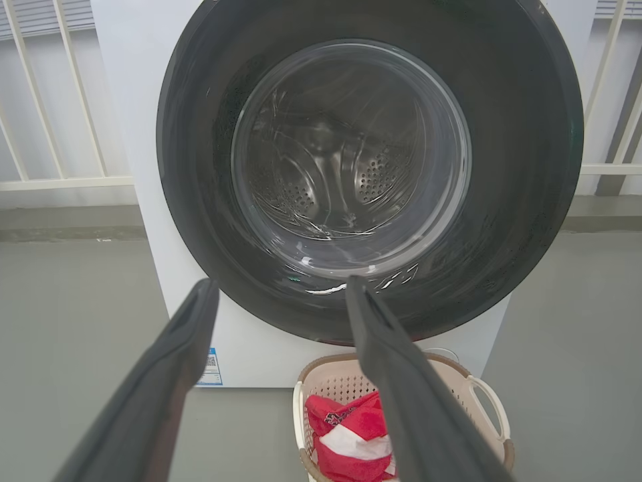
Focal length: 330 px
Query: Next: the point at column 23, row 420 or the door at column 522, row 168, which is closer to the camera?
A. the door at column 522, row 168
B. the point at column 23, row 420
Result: A
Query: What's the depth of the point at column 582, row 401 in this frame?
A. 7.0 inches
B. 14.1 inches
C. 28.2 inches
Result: C
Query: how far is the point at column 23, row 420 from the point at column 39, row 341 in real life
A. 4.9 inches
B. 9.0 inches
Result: B
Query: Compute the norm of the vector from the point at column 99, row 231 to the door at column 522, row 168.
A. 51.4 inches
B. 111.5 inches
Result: A
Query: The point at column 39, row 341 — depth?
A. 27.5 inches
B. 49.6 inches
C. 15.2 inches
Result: A
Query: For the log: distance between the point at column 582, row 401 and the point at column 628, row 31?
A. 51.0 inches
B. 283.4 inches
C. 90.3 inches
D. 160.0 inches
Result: A
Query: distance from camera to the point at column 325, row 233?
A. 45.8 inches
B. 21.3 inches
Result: B
